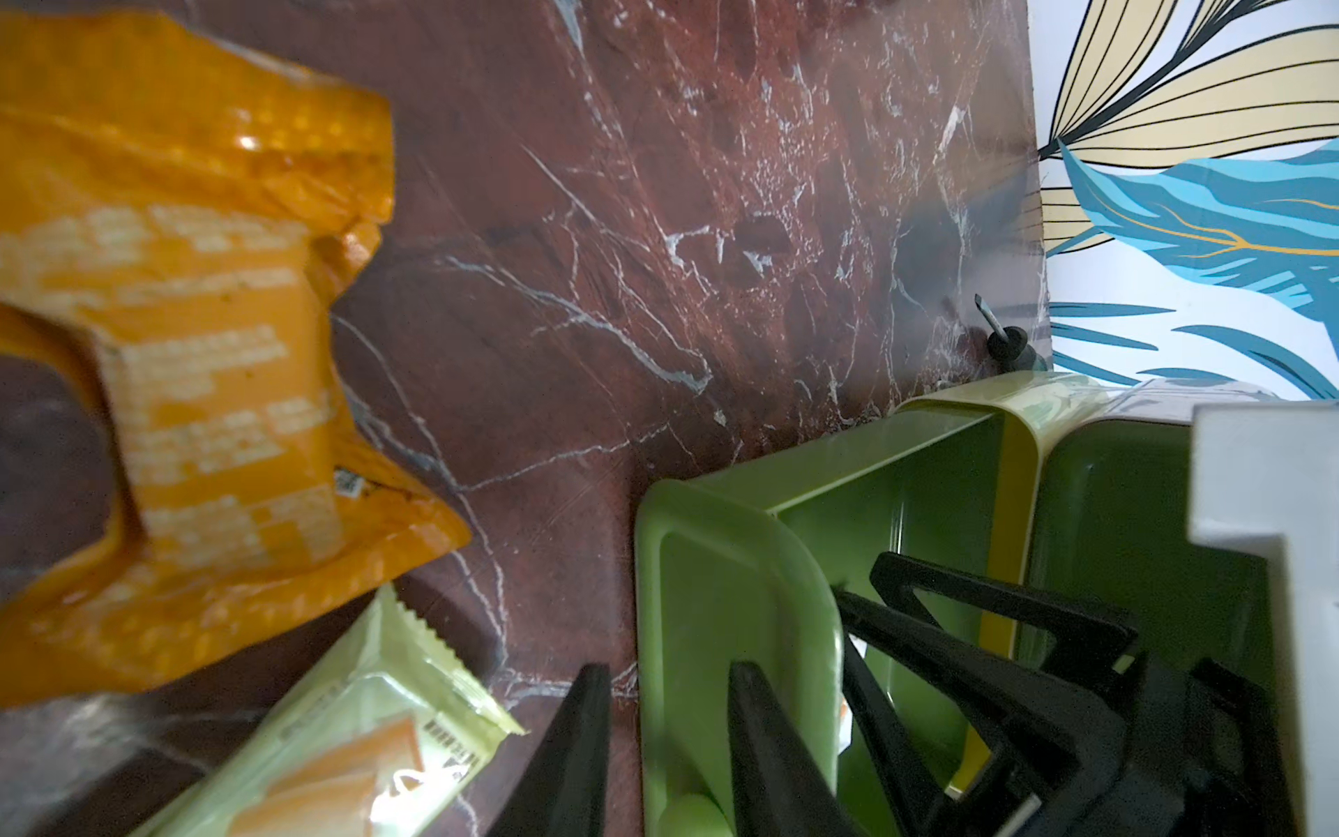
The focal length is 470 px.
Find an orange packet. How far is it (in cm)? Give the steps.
Position in the image: (197, 169)
Edge pixels: (234, 47), (234, 651)
Size in the image = 651 − 47 = 604 px
Real size ≈ 8.6 cm
Depth = focal length × real size / size in the image = 470 × 8.6 / 604 = 6.7 cm
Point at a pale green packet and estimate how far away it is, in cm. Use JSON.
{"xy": [388, 725], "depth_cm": 9.4}
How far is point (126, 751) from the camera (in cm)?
8.3
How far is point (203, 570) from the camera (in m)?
0.070
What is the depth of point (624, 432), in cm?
14.7
